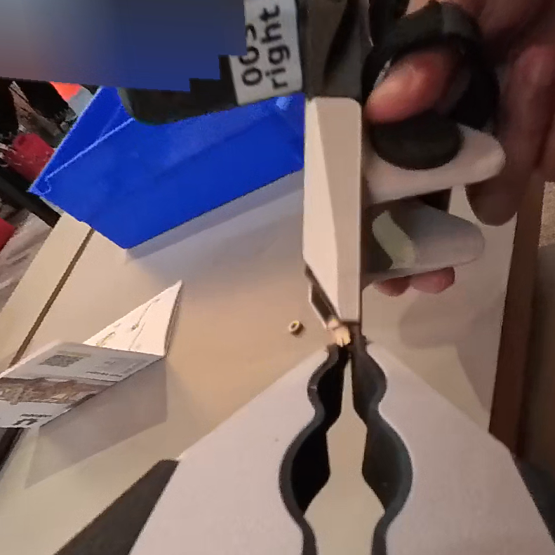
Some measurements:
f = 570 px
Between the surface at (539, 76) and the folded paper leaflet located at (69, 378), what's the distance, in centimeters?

36.9 centimeters

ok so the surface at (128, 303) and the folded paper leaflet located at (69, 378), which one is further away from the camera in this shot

the surface at (128, 303)

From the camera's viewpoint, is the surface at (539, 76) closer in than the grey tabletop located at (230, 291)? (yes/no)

yes

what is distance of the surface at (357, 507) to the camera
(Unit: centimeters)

23.4 centimeters

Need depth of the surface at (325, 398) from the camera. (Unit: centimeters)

11.8 centimeters

